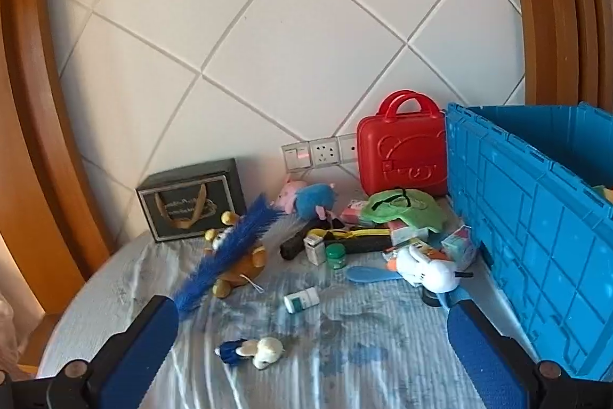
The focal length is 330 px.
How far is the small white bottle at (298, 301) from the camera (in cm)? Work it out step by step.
Real size ≈ 6.6 cm
Opposite edges: (285, 306), (318, 295)
Size in pixels = sqrt((318 - 285)^2 + (306 - 295)^2) = 35 px
Depth = focal length * real size / size in pixels = 330 * 6.6 / 35 = 62.2 cm
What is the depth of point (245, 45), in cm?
81.4
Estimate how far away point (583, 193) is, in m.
0.253
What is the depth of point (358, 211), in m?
0.819
